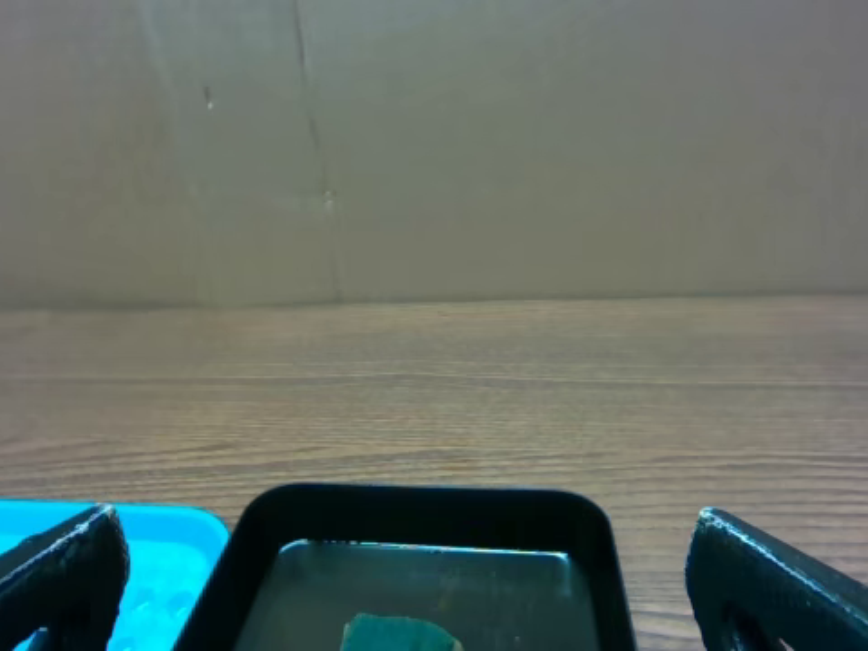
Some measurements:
How should I move — left/right, up/down — so the gripper aims at the black tray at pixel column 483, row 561?
[A] 0.043 m left, then 0.179 m down [B] 0.043 m right, then 0.179 m up [C] 0.043 m left, then 0.179 m up [D] 0.043 m right, then 0.179 m down
[D]
how far do the fingers have to go forward to get to the black tray
[A] 0.108 m [B] 0.070 m [C] 0.165 m [D] 0.046 m
[C]
